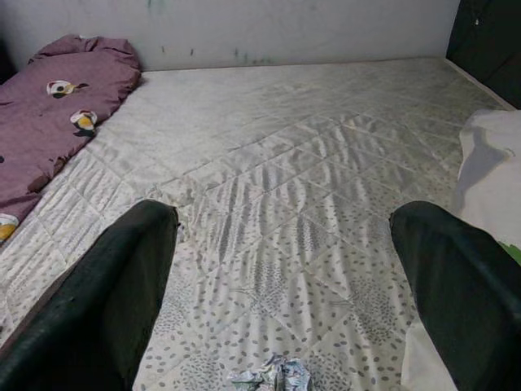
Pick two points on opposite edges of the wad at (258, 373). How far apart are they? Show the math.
Actual size ≈ 9.8 cm
Endpoints: (230, 373), (309, 373)
Size in the image = 309 - 230 = 79 px
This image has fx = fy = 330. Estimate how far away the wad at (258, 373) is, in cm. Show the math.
Distance from the camera = focal length · actual size / size in the image = 330 · 9.8 / 79 = 40.9 cm
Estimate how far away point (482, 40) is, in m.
1.077
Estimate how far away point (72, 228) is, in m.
0.669
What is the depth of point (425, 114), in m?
0.947
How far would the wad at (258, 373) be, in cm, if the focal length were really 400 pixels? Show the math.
Distance from the camera = focal length · actual size / size in the image = 400 · 9.8 / 79 = 49.6 cm
